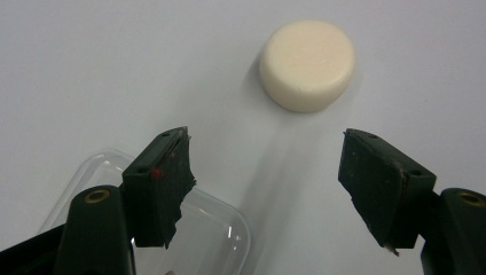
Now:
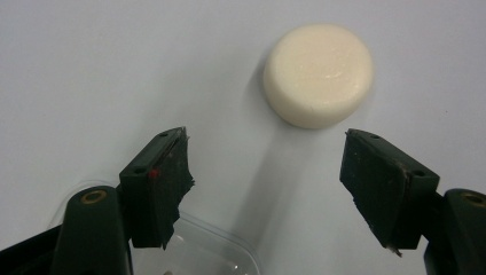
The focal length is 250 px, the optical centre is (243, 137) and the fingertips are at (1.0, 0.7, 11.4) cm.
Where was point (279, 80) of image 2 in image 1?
[272, 66]
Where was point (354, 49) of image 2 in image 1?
[338, 40]
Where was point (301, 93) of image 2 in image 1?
[291, 77]
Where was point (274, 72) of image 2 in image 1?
[268, 59]
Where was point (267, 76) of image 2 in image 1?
[262, 64]
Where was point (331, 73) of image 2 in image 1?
[318, 60]
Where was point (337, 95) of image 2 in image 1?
[324, 79]
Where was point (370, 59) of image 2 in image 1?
[352, 48]
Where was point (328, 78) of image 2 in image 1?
[315, 64]
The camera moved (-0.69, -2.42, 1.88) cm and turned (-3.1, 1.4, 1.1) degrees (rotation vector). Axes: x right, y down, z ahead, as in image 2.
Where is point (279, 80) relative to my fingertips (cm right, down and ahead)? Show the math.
Same point in image 1: (272, 66)
Lens distortion: small
Without the rotation = (272, 66) rotated by (3.1, -1.4, -1.1) degrees = (265, 51)
Parallax in y = 51 - 80 = -29 px
Pixels from centre = 51 - 137 = -86 px
Depth = (focal length * move down - pixels from centre * move ahead) / parallax = (250 * (-2.42) - (-86) * 1.88) / (-29) = (-605 - (-161.68)) / (-29) = -443.32 / (-29) = 15.3 cm
Right of the camera = (x - centre x) * depth / focal length = (279 - 243) * 15.3 / 250 = 2.2 cm
Down from the camera = (y - centre y) * depth / focal length = (80 - 137) * 15.3 / 250 = -3.5 cm
From the fingertips = (right, down, depth) - fingertips = (2.2, -3.5, 15.3) - (1.0, 0.7, 11.4) = (1.2, -4.2, 3.9) cm
Between the fingers? no
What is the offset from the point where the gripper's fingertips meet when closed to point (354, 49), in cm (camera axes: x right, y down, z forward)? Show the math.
Same point in image 1: (338, 40)
Lens distortion: small
Without the rotation = (338, 40) rotated by (3.1, -1.4, -1.1) degrees = (331, 23)
Parallax in y = 23 - 49 = -26 px
Pixels from centre = 23 - 137 = -114 px
Depth = (focal length * move down - pixels from centre * move ahead) / parallax = (250 * (-2.42) - (-114) * 1.88) / (-26) = (-605 - (-214.32)) / (-26) = -390.68 / (-26) = 15.0 cm
Right of the camera = (x - centre x) * depth / focal length = (354 - 243) * 15.0 / 250 = 6.7 cm
Down from the camera = (y - centre y) * depth / focal length = (49 - 137) * 15.0 / 250 = -5.3 cm
From the fingertips = (right, down, depth) - fingertips = (6.7, -5.3, 15.0) - (1.0, 0.7, 11.4) = (5.7, -6.0, 3.6) cm
Between the fingers? no
